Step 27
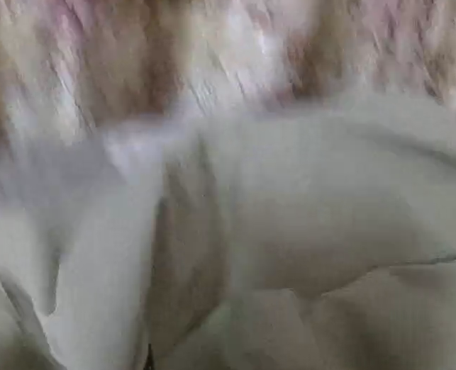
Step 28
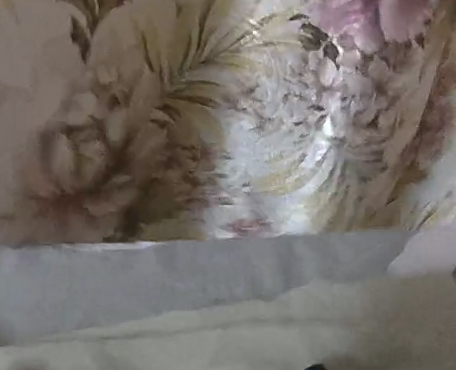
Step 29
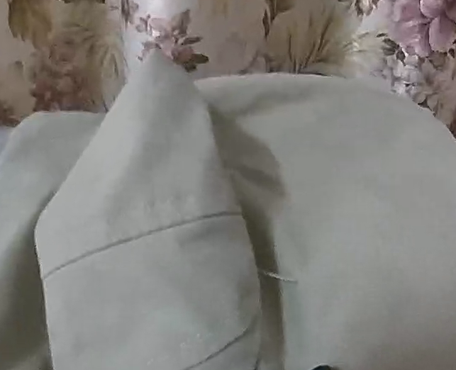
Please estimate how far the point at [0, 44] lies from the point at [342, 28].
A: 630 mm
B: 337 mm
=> B
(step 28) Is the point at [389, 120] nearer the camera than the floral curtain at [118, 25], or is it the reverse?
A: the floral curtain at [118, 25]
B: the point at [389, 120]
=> A
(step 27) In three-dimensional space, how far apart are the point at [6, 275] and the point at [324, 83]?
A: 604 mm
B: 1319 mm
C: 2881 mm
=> A
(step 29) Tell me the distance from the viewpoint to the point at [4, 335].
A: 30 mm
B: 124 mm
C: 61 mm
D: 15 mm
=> B
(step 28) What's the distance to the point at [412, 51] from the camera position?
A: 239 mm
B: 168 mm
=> A
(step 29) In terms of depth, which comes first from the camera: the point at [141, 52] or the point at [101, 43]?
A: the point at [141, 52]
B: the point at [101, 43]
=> A
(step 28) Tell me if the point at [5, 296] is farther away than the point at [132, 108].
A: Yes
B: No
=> B
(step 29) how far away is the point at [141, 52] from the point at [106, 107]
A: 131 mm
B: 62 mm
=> A
